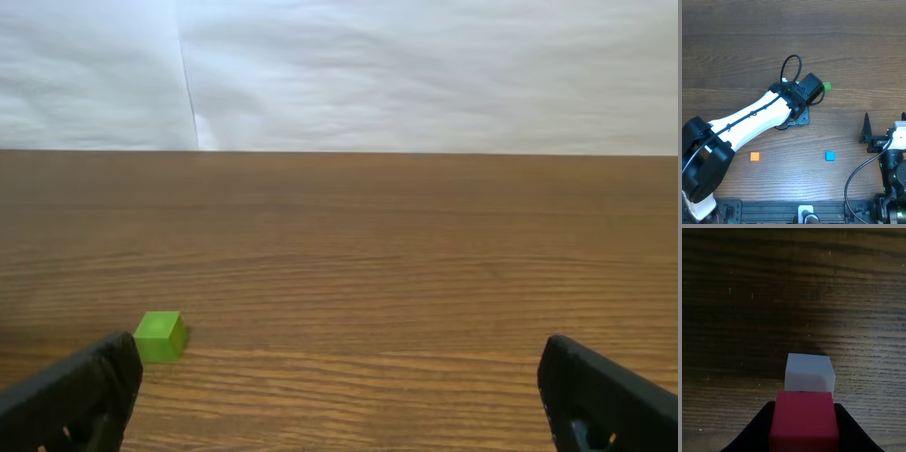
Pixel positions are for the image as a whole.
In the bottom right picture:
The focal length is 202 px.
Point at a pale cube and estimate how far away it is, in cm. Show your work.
Position in the image: (810, 372)
Endpoints: (785, 371), (835, 375)
Size in the image = √((835 − 785)² + (375 − 371)²) = 50 px
True size ≈ 2.6 cm
Depth = focal length × true size ÷ size in the image = 202 × 2.6 ÷ 50 = 10.5 cm
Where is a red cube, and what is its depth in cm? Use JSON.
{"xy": [802, 421], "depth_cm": 7.9}
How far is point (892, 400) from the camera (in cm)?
13.6
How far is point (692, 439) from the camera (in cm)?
14.4
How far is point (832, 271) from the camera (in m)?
0.113
